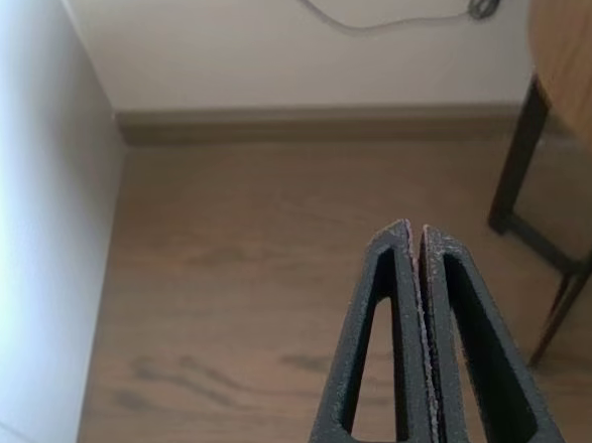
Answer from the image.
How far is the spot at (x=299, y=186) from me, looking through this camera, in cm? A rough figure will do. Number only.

105

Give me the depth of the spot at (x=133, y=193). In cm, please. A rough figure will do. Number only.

107

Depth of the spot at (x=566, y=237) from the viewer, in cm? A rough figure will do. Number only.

96

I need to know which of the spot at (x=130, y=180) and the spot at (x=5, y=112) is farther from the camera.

spot at (x=130, y=180)

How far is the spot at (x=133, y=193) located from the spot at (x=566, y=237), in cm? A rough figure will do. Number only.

68

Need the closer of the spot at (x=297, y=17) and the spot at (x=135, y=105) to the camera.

spot at (x=297, y=17)

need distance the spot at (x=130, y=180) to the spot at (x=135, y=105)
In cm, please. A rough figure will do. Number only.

12

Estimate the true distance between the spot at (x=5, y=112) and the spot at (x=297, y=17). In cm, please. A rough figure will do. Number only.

38

